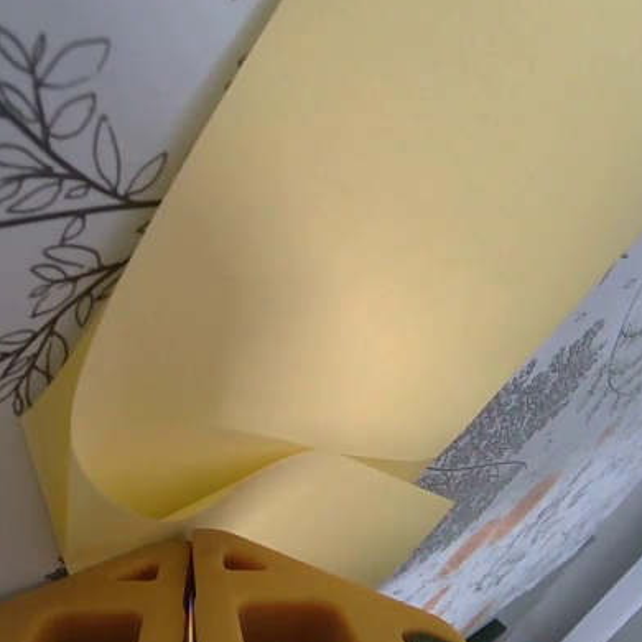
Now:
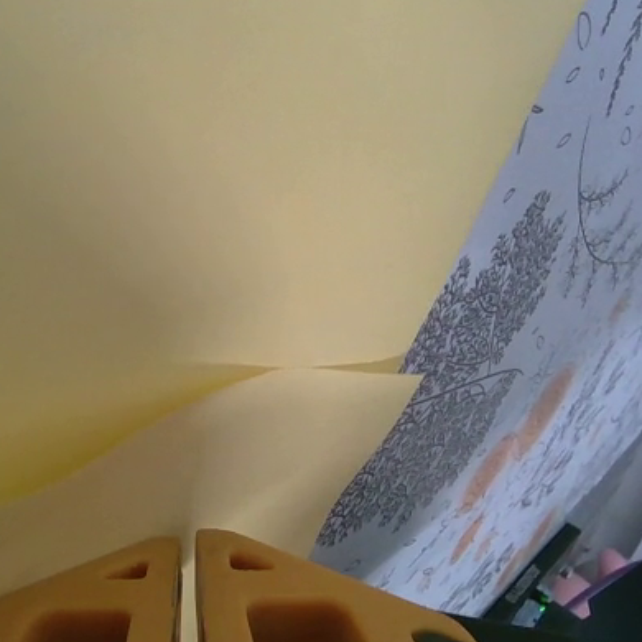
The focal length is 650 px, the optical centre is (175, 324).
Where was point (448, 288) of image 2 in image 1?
[515, 380]
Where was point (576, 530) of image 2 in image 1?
[502, 628]
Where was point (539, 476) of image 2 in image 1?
[497, 565]
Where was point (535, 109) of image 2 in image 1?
[623, 255]
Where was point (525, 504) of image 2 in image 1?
[478, 588]
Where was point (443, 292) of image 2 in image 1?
[511, 382]
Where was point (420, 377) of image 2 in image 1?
[468, 448]
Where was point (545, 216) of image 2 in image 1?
[594, 341]
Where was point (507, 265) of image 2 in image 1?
[556, 373]
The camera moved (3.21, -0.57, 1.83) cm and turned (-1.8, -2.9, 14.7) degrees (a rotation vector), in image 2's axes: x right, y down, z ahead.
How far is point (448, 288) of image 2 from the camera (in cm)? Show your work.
Same point in image 1: (515, 380)
Lens distortion: small
With the camera's turn undone = (515, 380) rotated by (1.8, 2.9, -14.7) degrees = (558, 266)
Parallax in x = 558 - 448 = 110 px
Pixels from centre = 558 - 175 = 383 px
Depth = (focal length * move right - pixels from centre * move ahead) / parallax = (650 * 3.21 - 383 * 1.83) / 110 = (2086.5 - 700.89) / 110 = 1385.61 / 110 = 12.6 cm
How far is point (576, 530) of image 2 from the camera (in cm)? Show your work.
Same point in image 1: (502, 628)
Lens distortion: small
With the camera's turn undone = (502, 628) rotated by (1.8, 2.9, -14.7) degrees = (606, 514)
Parallax in x = 606 - 576 = 30 px
Pixels from centre = 606 - 175 = 431 px
Depth = (focal length * move right - pixels from centre * move ahead) / parallax = (650 * 3.21 - 431 * 1.83) / 30 = (2086.5 - 788.73) / 30 = 1297.77 / 30 = 43.3 cm
